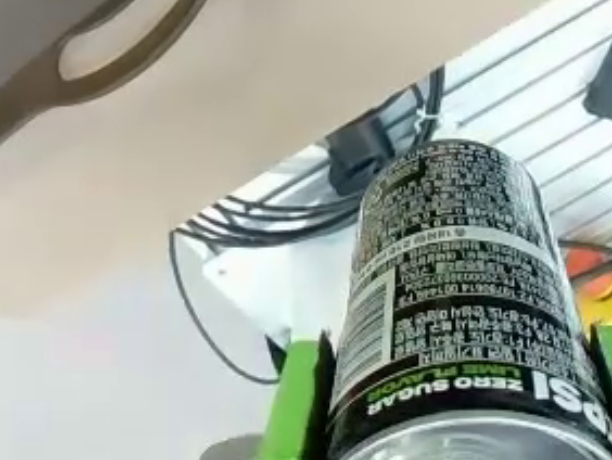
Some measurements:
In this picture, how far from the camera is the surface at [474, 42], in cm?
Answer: About 38.9 centimeters
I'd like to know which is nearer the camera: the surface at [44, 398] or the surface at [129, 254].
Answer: The surface at [129, 254]
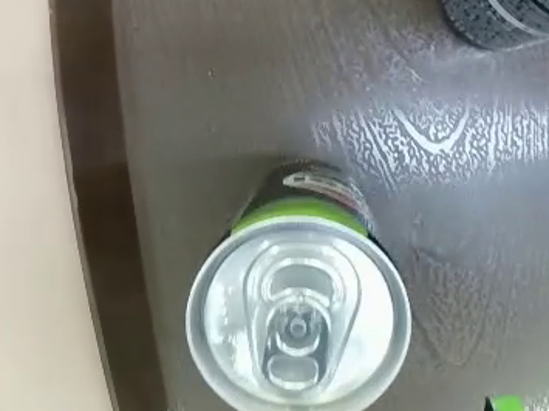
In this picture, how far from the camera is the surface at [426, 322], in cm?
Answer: About 24.6 centimeters
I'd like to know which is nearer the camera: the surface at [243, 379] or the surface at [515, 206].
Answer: The surface at [243, 379]
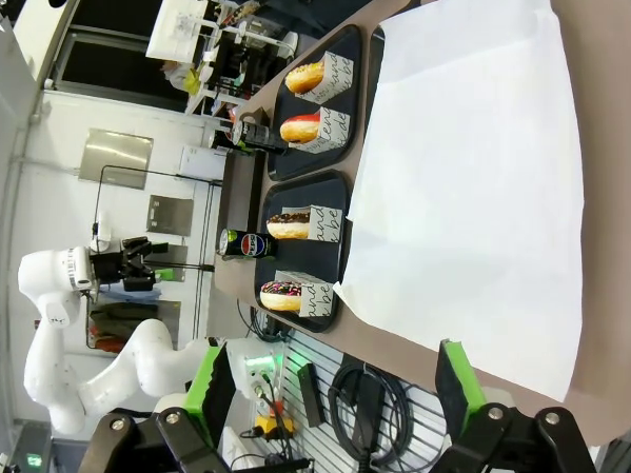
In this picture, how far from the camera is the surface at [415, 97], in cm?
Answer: About 43.3 centimeters
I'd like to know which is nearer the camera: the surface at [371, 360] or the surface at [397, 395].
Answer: The surface at [371, 360]
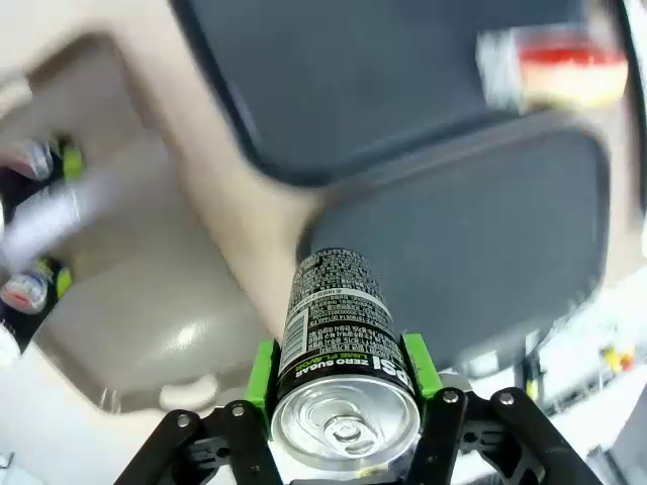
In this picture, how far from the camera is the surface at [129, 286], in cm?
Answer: About 32.3 centimeters
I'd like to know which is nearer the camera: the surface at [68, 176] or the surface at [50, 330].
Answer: The surface at [68, 176]
